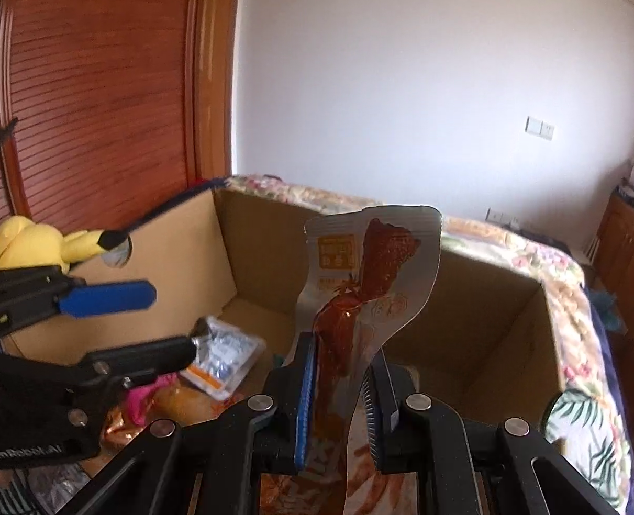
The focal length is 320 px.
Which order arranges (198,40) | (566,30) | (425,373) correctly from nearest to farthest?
1. (425,373)
2. (198,40)
3. (566,30)

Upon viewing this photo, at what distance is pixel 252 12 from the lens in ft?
5.298

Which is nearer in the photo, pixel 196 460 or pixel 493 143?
pixel 196 460

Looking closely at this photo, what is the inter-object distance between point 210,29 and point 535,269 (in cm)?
206.6

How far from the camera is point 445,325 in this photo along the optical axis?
25.3cm

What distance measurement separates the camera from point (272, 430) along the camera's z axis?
2.89 inches

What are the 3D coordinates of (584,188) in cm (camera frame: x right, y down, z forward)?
(154.6, -40.9, 136.6)

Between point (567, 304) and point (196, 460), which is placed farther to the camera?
point (567, 304)

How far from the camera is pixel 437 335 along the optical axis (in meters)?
0.261

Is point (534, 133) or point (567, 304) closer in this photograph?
point (567, 304)

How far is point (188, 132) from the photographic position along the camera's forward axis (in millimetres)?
1070

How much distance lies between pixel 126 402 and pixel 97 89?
878 mm

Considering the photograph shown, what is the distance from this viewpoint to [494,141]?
150.6 centimetres

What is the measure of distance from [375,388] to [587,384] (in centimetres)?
79.2

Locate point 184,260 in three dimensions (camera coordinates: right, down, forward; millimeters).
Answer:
(-123, 3, 280)

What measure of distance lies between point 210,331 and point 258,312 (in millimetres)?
64

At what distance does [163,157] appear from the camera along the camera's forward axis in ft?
3.308

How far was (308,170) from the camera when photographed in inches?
81.38

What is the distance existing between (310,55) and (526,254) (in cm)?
159.6

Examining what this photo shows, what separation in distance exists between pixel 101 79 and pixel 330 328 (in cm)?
97.8

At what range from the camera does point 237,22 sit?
168.2 cm

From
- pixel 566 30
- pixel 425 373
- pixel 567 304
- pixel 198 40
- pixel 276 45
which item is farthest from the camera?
pixel 276 45

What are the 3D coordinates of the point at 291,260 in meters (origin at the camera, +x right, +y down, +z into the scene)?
(-0.024, 0.003, 0.297)
